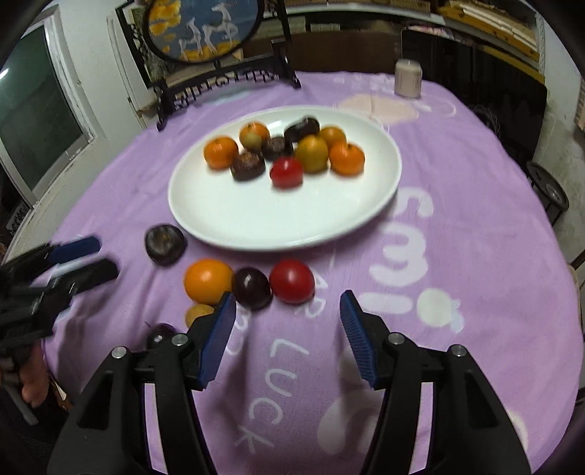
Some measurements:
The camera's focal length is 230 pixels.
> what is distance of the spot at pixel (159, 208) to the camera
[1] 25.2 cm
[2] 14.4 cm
1
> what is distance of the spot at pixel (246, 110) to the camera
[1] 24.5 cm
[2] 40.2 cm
2
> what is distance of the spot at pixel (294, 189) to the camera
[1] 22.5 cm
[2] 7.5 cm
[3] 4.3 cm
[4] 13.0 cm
1
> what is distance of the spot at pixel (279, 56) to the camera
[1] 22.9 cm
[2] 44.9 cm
2
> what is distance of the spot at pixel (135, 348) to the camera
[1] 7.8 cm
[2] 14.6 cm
2
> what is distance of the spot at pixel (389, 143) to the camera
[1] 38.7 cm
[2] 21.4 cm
2
